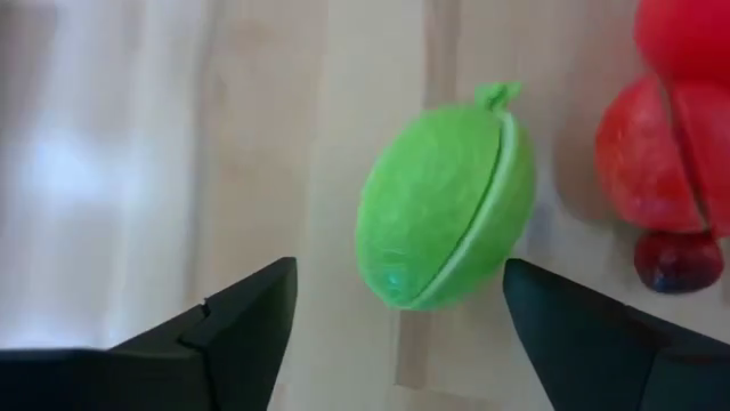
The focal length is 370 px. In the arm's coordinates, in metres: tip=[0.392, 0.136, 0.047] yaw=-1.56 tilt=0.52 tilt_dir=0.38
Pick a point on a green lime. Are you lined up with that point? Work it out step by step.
Green lime: at (448, 212)
Where the gripper would land: (402, 273)
Error right in the image ≈ 0.013 m
Error up in the image ≈ 0.016 m
Image right, in the arm's axes = (cos(yaw), sin(yaw)) = (cos(-1.56), sin(-1.56)) = (0.011, -1.000)
Image up, in the arm's axes = (-sin(yaw), cos(yaw)) = (1.000, 0.011)
Move = error right * image right + error up * image up = 0.013 * (0.011, -1.000) + 0.016 * (1.000, 0.011) = (0.016, -0.013) m
New position = tip + move = (0.392, 0.136) + (0.016, -0.013) = (0.408, 0.123) m
Distance to move = sqrt(0.016^2 + (-0.013)^2) = 0.021 m
Lined up (within 0.02 m)? 0.021 >= 0.02, so no
